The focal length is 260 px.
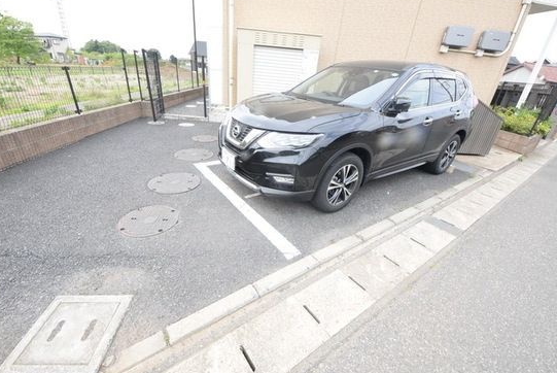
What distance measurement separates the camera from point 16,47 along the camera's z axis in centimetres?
3315

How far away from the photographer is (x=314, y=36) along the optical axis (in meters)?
6.73

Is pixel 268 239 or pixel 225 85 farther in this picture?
pixel 225 85

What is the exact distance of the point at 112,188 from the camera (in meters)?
3.34

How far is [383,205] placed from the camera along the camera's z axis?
3.59 meters

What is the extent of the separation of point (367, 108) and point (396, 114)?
46 cm

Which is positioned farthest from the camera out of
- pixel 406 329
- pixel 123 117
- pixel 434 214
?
pixel 123 117

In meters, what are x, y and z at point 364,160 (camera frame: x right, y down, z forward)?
(1.06, -0.33, 3.23)

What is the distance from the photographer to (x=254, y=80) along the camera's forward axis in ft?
23.1

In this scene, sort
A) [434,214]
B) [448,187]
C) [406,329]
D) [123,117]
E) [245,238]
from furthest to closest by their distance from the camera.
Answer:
[123,117] → [448,187] → [434,214] → [245,238] → [406,329]

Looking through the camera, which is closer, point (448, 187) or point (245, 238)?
point (245, 238)

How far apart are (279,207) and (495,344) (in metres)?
2.20

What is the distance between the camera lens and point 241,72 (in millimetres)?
6866

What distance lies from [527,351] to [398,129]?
2.34 metres

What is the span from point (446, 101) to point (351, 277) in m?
3.24

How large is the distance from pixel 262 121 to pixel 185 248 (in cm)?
152

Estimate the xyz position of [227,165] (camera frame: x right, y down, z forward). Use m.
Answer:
(-0.64, -0.26, 3.12)

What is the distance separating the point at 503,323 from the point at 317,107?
2560 millimetres

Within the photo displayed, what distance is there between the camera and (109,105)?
5955mm

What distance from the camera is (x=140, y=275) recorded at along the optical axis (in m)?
2.07

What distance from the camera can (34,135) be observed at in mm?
3942

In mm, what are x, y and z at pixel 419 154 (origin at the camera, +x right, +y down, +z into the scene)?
(2067, -480, 3887)

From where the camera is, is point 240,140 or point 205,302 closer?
point 205,302
